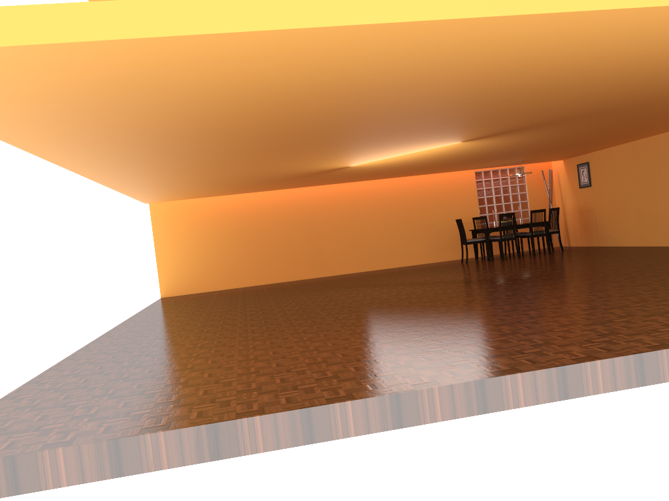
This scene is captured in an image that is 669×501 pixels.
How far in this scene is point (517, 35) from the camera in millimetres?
3099

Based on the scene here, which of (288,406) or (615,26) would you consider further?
(615,26)

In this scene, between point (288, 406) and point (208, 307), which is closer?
point (288, 406)

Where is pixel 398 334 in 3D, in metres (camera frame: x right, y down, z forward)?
(0.46, 0.61, 4.17)

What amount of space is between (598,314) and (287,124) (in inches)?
109

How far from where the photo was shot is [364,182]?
1124 cm

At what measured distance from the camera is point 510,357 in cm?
312

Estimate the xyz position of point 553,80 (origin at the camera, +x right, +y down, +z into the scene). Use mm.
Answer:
(1619, -1257, 4280)

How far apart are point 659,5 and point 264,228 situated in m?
8.61

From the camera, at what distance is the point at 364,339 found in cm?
415

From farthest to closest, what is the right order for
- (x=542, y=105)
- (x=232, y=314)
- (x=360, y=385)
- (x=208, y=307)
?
(x=208, y=307)
(x=232, y=314)
(x=542, y=105)
(x=360, y=385)

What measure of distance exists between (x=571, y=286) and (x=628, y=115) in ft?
7.48

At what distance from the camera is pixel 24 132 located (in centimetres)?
395

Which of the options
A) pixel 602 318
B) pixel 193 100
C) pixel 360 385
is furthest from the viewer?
pixel 602 318

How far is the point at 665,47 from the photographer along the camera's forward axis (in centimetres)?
371

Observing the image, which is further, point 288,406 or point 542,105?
point 542,105

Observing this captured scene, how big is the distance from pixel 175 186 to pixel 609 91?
18.5 ft

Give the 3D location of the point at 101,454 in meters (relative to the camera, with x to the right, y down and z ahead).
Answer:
(-1.00, 0.88, 2.50)

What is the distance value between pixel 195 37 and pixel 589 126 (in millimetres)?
5763

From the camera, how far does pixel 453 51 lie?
10.6 feet

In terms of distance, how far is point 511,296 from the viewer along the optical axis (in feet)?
17.9

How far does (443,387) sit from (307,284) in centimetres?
720

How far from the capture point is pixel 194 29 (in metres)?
2.54
